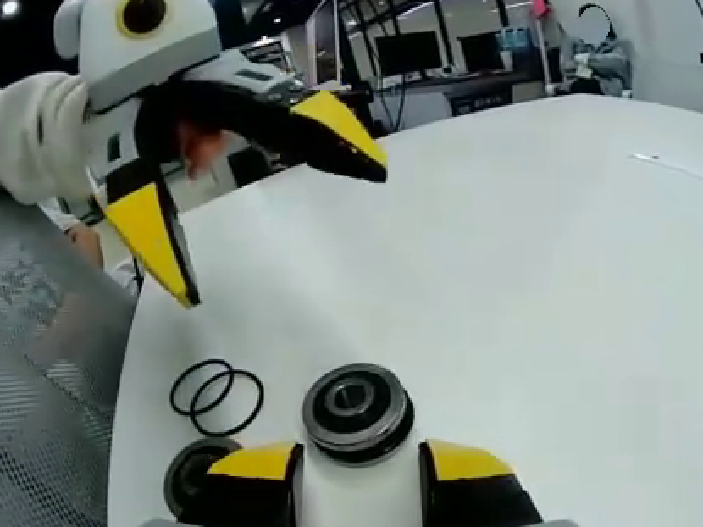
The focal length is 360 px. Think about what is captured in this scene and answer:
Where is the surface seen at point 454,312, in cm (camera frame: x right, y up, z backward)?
(5.6, -2.7, -18.8)

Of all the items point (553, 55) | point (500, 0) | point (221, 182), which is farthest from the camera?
point (221, 182)

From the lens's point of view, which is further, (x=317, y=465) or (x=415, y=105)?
(x=415, y=105)

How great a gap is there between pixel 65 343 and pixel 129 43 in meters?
0.22

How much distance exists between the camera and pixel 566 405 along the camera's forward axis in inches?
4.64

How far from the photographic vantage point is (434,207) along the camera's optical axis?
318 millimetres

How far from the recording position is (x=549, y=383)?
0.13m

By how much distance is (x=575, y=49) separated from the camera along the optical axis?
1589 mm

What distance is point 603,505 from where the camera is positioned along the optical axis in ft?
0.25

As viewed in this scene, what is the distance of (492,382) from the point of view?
0.465ft

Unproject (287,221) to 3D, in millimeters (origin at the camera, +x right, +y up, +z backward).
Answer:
(-70, 47, -388)

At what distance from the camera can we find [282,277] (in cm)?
27.5

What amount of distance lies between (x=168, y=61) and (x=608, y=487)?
26.4 centimetres

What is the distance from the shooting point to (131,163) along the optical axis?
0.12 meters

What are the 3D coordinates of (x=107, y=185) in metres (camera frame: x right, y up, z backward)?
(-0.096, 0.032, -0.116)

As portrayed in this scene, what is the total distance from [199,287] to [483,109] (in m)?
2.18

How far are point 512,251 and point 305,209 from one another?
9.68 inches

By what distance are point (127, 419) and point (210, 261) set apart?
199mm

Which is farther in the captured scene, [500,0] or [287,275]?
[500,0]

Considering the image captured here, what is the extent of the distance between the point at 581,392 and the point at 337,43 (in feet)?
2.58

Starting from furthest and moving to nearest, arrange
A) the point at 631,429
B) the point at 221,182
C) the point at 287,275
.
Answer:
the point at 221,182
the point at 287,275
the point at 631,429

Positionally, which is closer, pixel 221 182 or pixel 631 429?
pixel 631 429

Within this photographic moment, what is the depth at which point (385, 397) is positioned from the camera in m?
0.13
